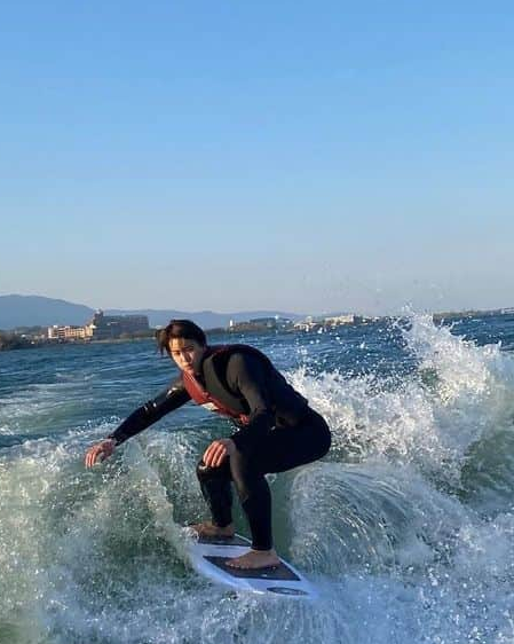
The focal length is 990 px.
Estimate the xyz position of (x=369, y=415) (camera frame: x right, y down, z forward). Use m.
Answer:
(1.22, 1.04, 10.83)

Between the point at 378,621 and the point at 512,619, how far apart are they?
1.05 m

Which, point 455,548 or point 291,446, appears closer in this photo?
point 291,446

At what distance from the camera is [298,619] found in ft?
21.9

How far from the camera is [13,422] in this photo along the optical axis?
1461cm

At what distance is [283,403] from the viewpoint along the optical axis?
673 cm

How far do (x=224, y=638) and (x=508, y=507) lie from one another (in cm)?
418

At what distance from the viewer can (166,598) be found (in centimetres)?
690

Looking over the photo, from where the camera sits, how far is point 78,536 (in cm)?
734

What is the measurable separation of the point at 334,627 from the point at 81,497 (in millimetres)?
2401

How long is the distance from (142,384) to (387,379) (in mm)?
7341

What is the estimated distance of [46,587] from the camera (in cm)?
665

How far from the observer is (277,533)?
8.29m

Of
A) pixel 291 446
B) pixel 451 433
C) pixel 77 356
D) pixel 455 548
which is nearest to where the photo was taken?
pixel 291 446

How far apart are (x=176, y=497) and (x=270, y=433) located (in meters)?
2.23

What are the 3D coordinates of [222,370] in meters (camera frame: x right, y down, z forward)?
(-0.24, 0.35, 6.77)

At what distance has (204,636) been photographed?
654 cm

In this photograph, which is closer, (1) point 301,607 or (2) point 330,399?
(1) point 301,607

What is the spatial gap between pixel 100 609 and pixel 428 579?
2.67 meters

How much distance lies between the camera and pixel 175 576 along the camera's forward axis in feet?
23.4

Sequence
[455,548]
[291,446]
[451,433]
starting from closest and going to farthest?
[291,446] < [455,548] < [451,433]

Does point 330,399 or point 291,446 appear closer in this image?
point 291,446

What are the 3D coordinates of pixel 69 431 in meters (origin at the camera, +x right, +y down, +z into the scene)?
(-2.51, 1.48, 12.98)
